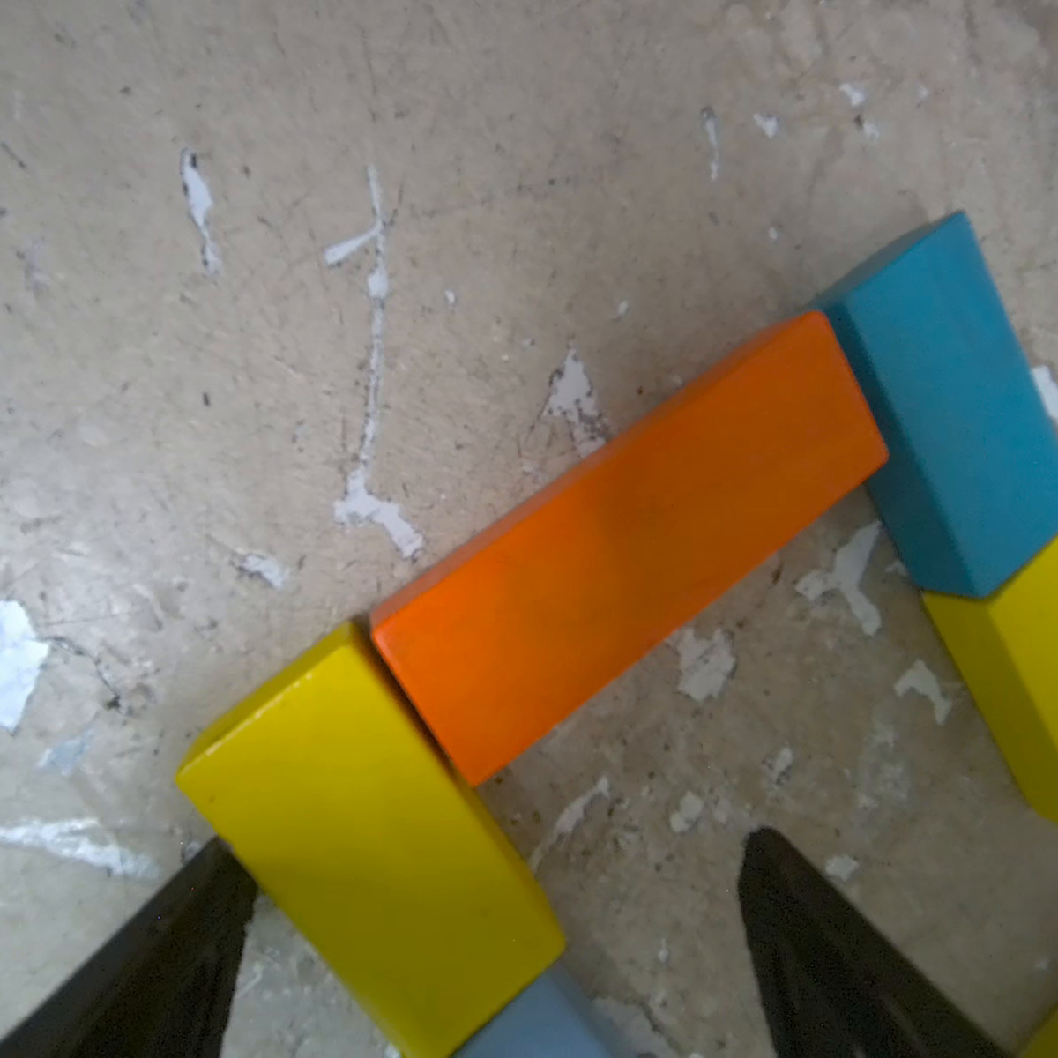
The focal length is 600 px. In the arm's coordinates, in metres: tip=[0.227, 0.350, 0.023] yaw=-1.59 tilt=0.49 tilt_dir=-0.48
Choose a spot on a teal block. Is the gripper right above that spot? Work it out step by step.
Teal block: pixel (952, 412)
Going straight down, the gripper lands at: (494, 866)
Error right in the picture ≈ 0.082 m
Error up in the picture ≈ 0.070 m
Picture right, in the arm's axes = (cos(yaw), sin(yaw)) = (cos(-1.59), sin(-1.59)) = (-0.019, -1.000)
Picture up, in the arm's axes = (-sin(yaw), cos(yaw)) = (1.000, -0.019)
Move = error right · picture right + error up · picture up = 0.082 · (-0.019, -1.000) + 0.070 · (1.000, -0.019) = (0.068, -0.083) m
New position = tip + move = (0.227, 0.350) + (0.068, -0.083) = (0.295, 0.267) m
Length of the move = √(0.068² + (-0.083)²) = 0.107 m
Lined up (within 0.02 m)? 0.107 ≥ 0.02, so no
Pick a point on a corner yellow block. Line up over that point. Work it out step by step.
Corner yellow block: pixel (371, 826)
Going straight down, the gripper lands at: (494, 866)
Error right in the picture ≈ -0.019 m
Error up in the picture ≈ 0.009 m
Picture right, in the arm's axes = (cos(yaw), sin(yaw)) = (cos(-1.59), sin(-1.59)) = (-0.019, -1.000)
Picture up, in the arm's axes = (-sin(yaw), cos(yaw)) = (1.000, -0.019)
Move = error right · picture right + error up · picture up = -0.019 · (-0.019, -1.000) + 0.009 · (1.000, -0.019) = (0.009, 0.019) m
New position = tip + move = (0.227, 0.350) + (0.009, 0.019) = (0.236, 0.369) m
Length of the move = √(0.009² + 0.019²) = 0.021 m
Lined up to begin with (within 0.02 m)? 0.021 ≥ 0.02, so no
